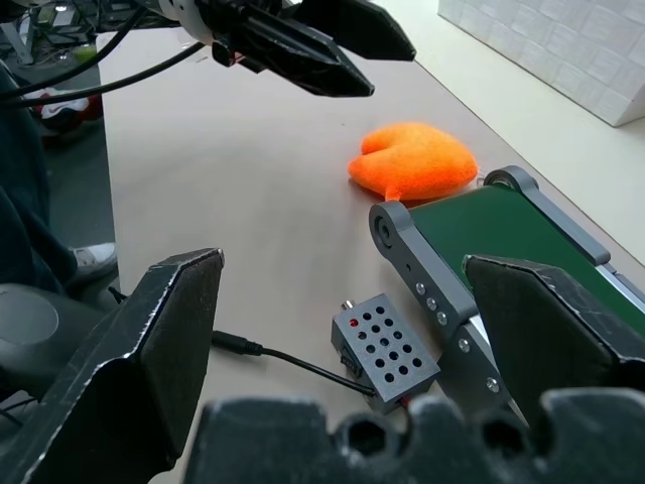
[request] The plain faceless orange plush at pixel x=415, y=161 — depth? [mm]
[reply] The plain faceless orange plush at pixel x=415, y=161 sits about 320 millimetres away.
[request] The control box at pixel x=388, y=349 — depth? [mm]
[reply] The control box at pixel x=388, y=349 sits about 225 millimetres away.
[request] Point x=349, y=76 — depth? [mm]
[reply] Point x=349, y=76 sits about 205 millimetres away.
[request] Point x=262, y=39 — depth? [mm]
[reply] Point x=262, y=39 sits about 210 millimetres away.
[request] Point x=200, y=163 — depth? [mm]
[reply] Point x=200, y=163 sits about 368 millimetres away.
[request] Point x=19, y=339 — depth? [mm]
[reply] Point x=19, y=339 sits about 330 millimetres away.
